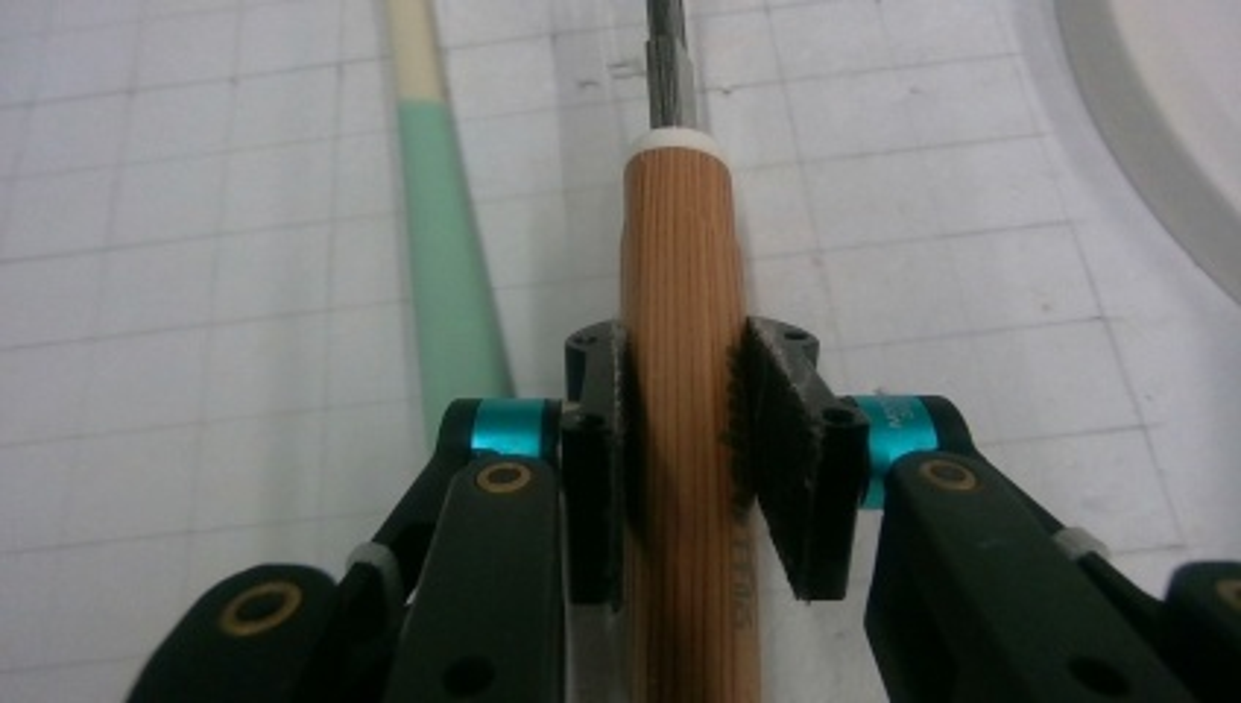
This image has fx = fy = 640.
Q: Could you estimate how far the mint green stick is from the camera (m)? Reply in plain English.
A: It's 0.12 metres away.
